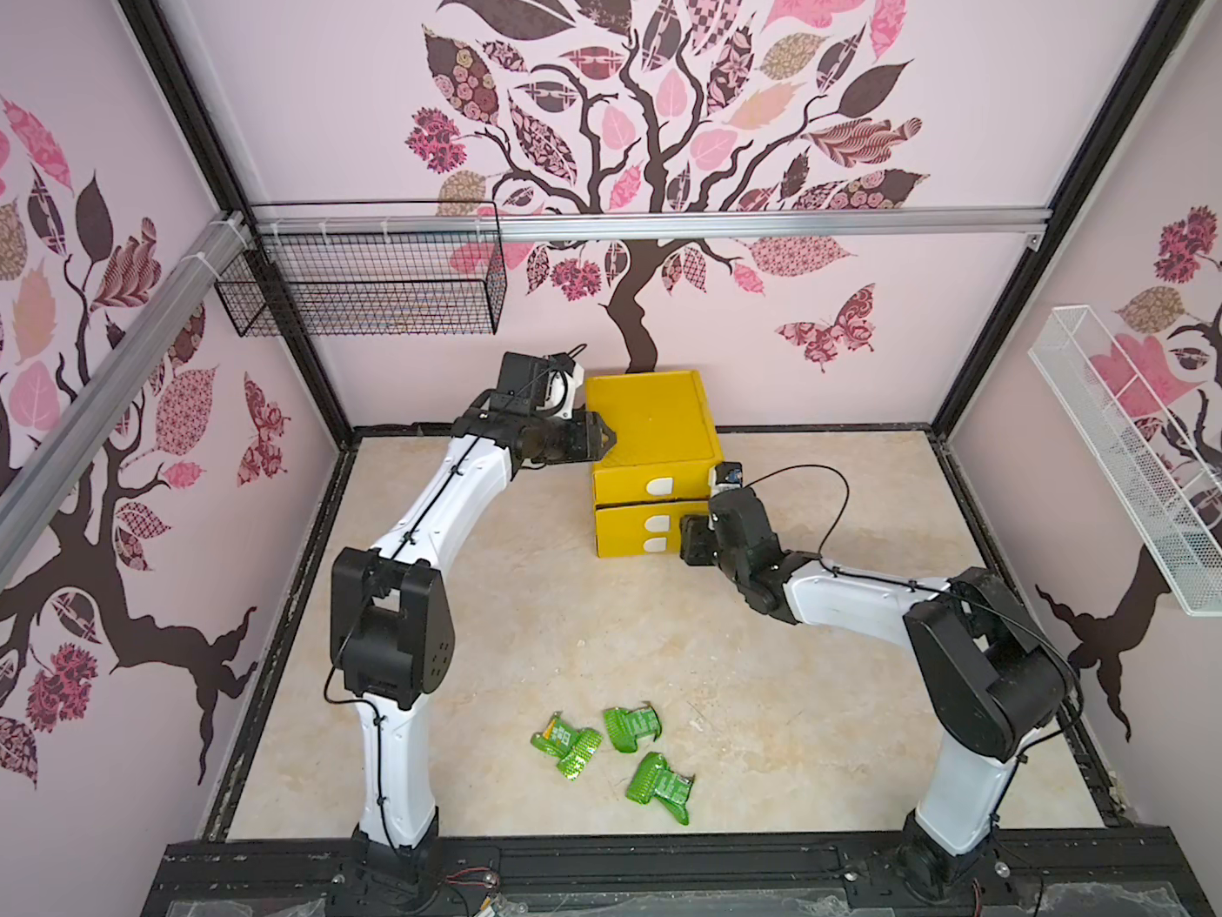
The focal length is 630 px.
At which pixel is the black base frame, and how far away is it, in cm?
(1104, 905), 73.3 cm
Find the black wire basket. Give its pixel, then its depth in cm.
(303, 271), 106.7 cm
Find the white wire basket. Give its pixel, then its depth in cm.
(1211, 555), 66.4 cm
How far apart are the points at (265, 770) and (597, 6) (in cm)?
106.6
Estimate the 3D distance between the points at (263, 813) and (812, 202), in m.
1.140
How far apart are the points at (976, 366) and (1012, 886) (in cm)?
81.1
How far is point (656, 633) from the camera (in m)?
0.962
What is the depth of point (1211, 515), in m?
0.714
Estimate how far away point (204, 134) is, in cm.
81.9
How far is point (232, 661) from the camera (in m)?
0.925
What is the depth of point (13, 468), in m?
0.587
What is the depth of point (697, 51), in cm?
80.2
